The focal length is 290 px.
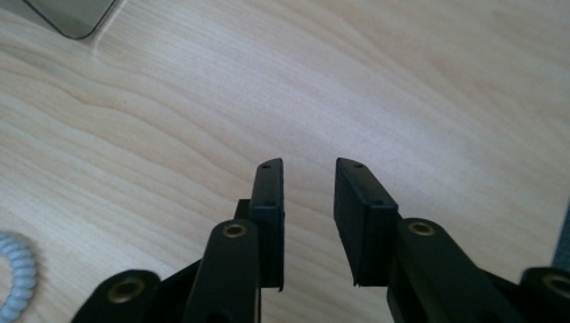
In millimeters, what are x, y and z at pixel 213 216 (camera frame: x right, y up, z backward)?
(-39, -30, -158)

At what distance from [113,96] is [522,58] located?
0.255m

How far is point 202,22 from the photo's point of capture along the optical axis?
18.5 cm

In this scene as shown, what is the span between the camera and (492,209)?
16.3 centimetres

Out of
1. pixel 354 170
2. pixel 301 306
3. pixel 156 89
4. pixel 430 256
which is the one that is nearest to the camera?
pixel 430 256

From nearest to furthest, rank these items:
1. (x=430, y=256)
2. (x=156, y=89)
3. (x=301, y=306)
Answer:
(x=430, y=256) → (x=301, y=306) → (x=156, y=89)

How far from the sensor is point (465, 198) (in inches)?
6.45

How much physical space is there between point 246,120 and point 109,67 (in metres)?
0.091

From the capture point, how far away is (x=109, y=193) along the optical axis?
16.0 centimetres

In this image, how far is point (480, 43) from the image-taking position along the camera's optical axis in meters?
0.186

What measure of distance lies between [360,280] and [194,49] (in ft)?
0.535

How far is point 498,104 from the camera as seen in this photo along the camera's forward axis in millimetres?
177

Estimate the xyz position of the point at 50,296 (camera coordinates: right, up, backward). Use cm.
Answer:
(-11.9, -6.9, -14.8)

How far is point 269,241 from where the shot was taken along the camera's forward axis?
7.6 cm

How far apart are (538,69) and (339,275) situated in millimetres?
179

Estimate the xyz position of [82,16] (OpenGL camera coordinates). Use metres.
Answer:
(-0.117, 0.084, -0.169)

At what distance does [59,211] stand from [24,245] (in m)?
0.021

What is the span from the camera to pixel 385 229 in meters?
0.074

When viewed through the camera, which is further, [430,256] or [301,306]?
[301,306]

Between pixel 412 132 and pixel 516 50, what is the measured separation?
0.305ft

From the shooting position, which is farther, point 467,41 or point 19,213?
point 467,41

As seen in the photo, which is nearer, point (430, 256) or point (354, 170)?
point (430, 256)

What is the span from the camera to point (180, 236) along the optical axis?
156mm
